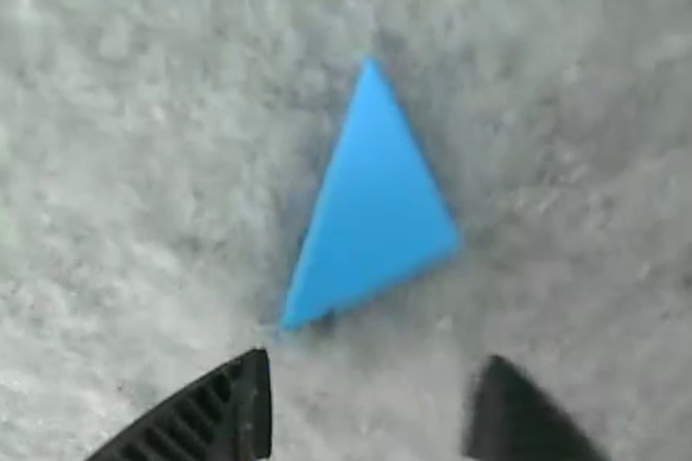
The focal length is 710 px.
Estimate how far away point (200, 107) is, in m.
0.120
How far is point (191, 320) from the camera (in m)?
0.132
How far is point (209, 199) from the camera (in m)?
0.125
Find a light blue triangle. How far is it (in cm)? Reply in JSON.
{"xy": [373, 206], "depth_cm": 11.5}
